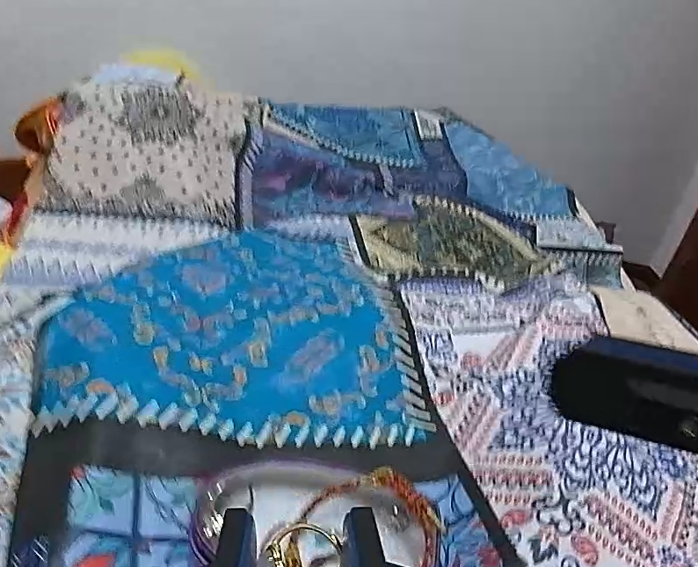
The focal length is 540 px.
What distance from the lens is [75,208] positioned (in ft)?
1.71

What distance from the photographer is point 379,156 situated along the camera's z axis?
818mm

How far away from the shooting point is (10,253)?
464 mm

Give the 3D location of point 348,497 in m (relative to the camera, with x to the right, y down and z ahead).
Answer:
(0.001, 0.090, 0.215)

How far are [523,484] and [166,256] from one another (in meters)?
0.27

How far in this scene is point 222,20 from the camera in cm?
131.0

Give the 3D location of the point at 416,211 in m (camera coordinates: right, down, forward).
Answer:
(0.072, -0.078, 0.573)

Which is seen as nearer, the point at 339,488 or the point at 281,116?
the point at 339,488

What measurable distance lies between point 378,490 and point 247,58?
1404mm

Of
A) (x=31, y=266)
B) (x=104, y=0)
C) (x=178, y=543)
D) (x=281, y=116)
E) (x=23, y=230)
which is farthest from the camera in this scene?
(x=104, y=0)

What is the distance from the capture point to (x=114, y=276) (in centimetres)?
31.9

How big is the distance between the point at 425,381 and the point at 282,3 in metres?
1.31

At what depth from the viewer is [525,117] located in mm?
1696

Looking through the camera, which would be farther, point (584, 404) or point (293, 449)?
point (293, 449)

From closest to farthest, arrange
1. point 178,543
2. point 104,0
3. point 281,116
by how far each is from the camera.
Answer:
point 178,543 → point 281,116 → point 104,0

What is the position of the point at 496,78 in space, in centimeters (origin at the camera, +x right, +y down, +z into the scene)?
(46.7, -66.4, 159.5)

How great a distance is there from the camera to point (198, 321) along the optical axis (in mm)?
316

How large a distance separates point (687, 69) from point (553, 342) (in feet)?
6.57

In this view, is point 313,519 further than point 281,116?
No

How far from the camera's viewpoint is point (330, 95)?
1517mm

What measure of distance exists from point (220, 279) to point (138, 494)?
170 millimetres

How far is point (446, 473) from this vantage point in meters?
0.27

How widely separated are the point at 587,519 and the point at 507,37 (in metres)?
1.62
